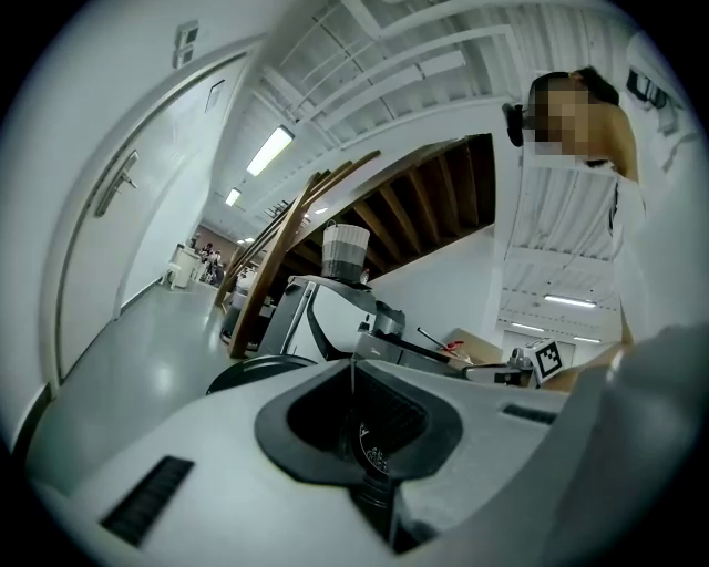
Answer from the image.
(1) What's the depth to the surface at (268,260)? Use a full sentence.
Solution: The depth of the surface at (268,260) is 1.61 m.
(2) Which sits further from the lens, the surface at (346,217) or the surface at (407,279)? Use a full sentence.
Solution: Of the two, the surface at (407,279) and the surface at (346,217), the farther is the surface at (407,279).
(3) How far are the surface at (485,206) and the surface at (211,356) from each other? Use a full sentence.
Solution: The distance from the surface at (485,206) to the surface at (211,356) is 3.43 m.
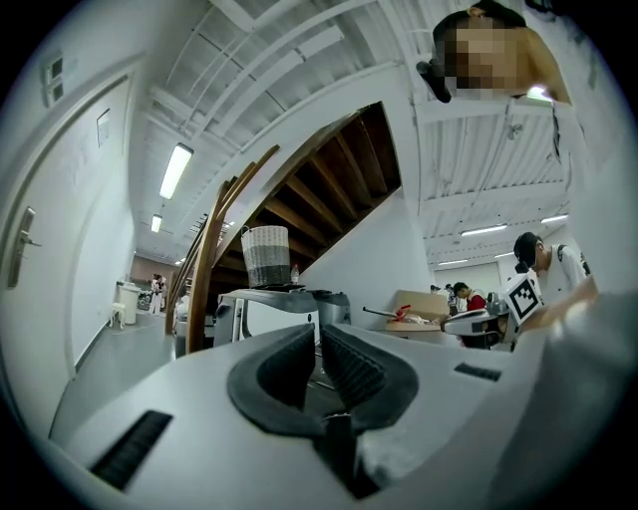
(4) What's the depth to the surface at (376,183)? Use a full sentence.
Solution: The depth of the surface at (376,183) is 1.74 m.
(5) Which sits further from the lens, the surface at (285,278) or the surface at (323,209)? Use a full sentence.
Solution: Of the two, the surface at (323,209) and the surface at (285,278), the farther is the surface at (323,209).
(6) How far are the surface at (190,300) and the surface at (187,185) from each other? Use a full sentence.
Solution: The distance from the surface at (190,300) to the surface at (187,185) is 1.83 m.
